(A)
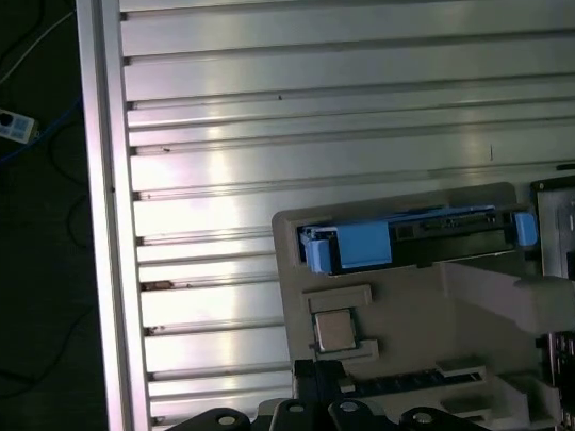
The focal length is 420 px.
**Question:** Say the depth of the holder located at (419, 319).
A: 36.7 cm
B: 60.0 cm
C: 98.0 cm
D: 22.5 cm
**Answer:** A

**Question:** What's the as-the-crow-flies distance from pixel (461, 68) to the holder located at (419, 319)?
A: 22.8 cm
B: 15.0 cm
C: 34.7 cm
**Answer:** A

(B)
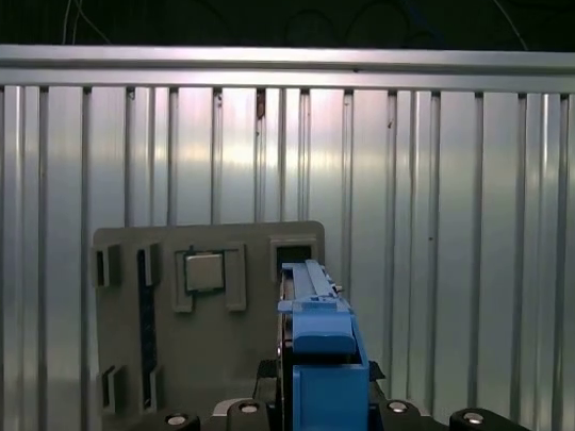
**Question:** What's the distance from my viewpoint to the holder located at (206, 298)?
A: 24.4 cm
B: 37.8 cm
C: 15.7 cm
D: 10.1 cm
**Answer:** B

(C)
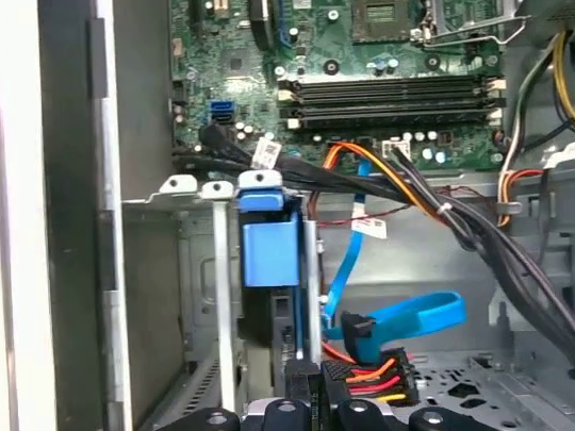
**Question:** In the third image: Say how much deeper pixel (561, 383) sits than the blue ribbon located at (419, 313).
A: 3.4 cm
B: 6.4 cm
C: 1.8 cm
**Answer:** B

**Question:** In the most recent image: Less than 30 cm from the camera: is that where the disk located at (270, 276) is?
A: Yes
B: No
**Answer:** A

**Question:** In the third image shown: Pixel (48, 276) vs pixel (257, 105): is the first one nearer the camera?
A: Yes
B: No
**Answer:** A

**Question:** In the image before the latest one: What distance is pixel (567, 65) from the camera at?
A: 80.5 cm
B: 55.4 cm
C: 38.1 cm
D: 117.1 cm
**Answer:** C

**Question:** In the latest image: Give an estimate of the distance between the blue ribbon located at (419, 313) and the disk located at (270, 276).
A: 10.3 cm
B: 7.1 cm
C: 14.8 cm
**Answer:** B

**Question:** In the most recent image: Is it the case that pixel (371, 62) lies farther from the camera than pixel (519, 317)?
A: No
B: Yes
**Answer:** B

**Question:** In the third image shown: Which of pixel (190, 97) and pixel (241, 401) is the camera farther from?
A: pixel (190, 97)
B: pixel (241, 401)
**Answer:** A

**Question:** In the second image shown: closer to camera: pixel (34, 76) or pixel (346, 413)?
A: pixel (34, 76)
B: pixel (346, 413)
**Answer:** B

